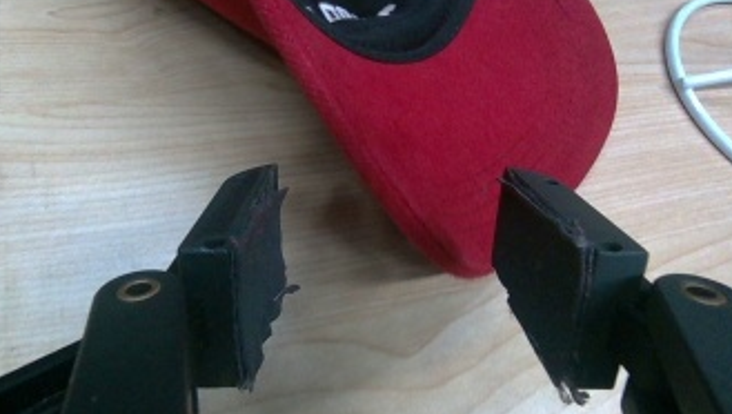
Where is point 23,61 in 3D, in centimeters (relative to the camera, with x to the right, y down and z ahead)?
(-12.5, -5.3, 16.6)

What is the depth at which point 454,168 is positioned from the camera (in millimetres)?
170

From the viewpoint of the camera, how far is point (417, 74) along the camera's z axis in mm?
182

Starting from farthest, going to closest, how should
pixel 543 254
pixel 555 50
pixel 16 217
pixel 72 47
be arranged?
pixel 555 50 → pixel 72 47 → pixel 16 217 → pixel 543 254

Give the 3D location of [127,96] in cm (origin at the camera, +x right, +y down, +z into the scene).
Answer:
(-8.6, -4.0, 16.9)

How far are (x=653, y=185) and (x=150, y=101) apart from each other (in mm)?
199

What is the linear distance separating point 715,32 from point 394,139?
0.203m

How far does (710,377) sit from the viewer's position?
0.056 m

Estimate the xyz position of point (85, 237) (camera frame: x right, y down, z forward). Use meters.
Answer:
(-0.087, 0.009, 0.145)

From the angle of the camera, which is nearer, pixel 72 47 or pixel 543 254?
pixel 543 254

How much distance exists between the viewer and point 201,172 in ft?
0.532

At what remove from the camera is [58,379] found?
0.064 metres

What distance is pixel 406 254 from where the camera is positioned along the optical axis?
0.539ft

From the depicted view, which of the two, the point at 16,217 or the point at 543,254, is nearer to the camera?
the point at 543,254

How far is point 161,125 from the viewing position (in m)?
0.166

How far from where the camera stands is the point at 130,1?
0.613ft

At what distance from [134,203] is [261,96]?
61mm

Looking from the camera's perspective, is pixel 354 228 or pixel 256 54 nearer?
pixel 354 228

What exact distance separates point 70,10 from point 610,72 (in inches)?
8.78

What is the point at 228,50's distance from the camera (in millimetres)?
186

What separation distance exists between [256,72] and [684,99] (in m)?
0.191

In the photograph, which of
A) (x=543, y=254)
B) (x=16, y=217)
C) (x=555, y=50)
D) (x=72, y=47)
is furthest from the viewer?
(x=555, y=50)

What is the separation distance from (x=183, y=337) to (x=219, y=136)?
4.73 inches
